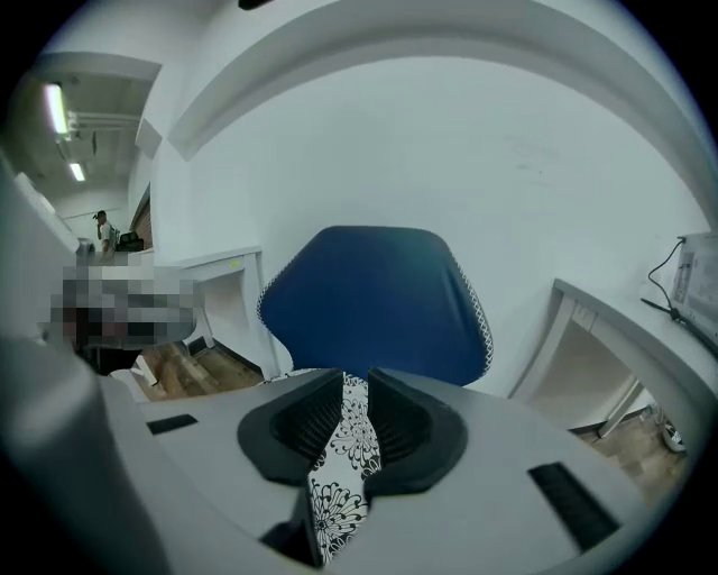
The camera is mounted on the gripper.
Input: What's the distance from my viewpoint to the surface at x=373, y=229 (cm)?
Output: 32.2
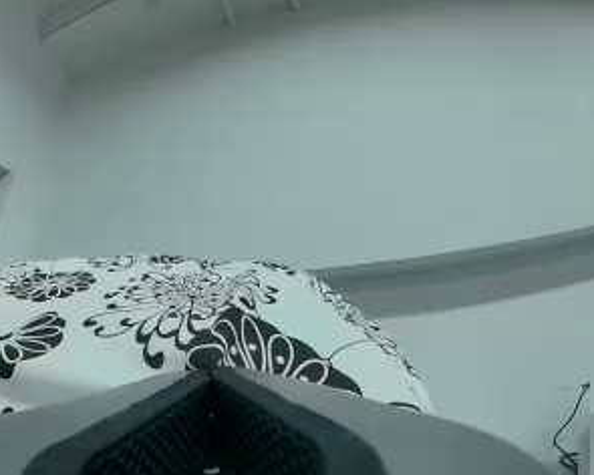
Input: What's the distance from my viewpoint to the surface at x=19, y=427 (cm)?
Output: 5.0
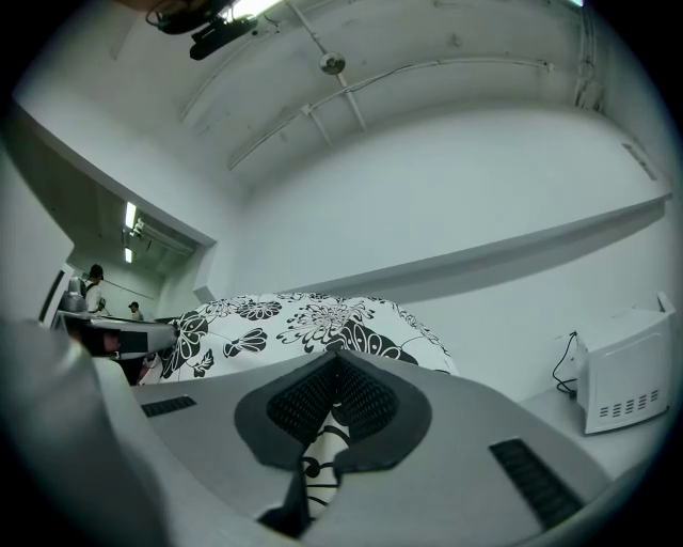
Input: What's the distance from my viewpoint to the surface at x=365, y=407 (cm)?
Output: 7.4
